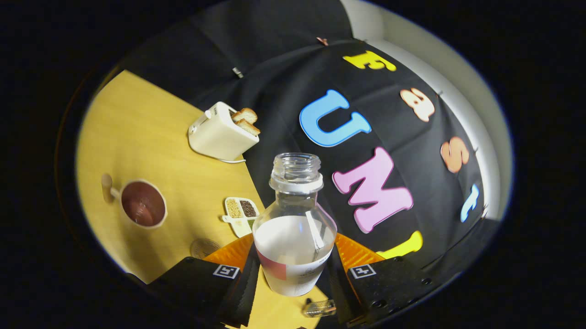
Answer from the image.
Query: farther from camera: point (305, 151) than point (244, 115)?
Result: yes
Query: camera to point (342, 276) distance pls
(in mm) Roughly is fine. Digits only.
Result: 65
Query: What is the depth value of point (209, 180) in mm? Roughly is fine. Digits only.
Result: 393
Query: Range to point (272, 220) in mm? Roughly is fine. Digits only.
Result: 94
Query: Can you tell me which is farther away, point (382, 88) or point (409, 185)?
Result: point (382, 88)
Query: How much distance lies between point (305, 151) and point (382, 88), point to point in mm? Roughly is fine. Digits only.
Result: 647
